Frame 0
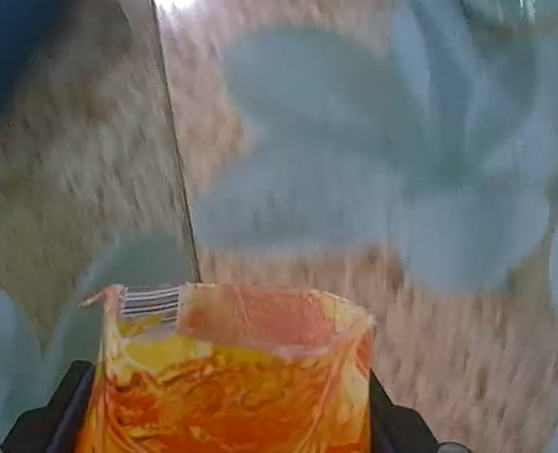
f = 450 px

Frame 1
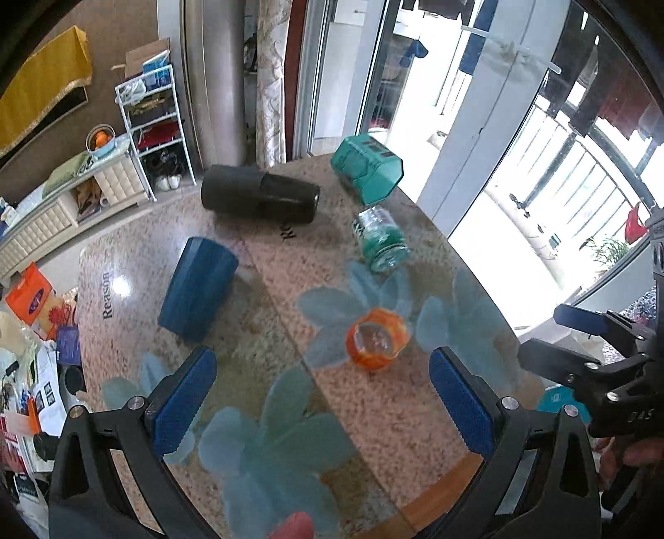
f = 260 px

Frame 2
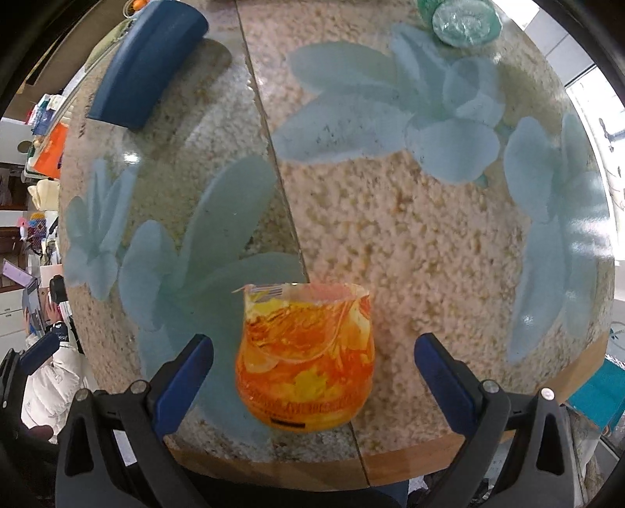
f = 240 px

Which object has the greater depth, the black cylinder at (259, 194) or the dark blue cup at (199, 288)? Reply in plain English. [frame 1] That's the black cylinder.
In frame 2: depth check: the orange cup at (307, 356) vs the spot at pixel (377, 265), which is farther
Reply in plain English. It's the spot at pixel (377, 265).
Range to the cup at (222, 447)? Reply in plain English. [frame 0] I'd say 6.9 centimetres.
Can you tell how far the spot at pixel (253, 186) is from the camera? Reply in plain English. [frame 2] Somewhere near 13.8 centimetres.
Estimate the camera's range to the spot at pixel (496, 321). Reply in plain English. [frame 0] Maybe 18.0 centimetres.
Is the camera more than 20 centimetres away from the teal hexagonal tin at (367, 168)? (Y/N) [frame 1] Y.
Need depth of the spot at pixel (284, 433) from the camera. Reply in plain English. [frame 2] Close to 15.3 centimetres.
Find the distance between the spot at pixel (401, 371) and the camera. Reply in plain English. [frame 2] 13.6 centimetres.
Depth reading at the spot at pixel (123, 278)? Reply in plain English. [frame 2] Roughly 16.1 centimetres.
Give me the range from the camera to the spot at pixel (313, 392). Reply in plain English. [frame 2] About 7.6 centimetres.
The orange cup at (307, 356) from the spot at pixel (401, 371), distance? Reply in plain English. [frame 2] They're about 9.1 centimetres apart.
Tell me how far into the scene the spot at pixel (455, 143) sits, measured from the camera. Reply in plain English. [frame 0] Around 19.3 centimetres.
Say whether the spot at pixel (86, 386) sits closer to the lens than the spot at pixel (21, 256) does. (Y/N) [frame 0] Y.
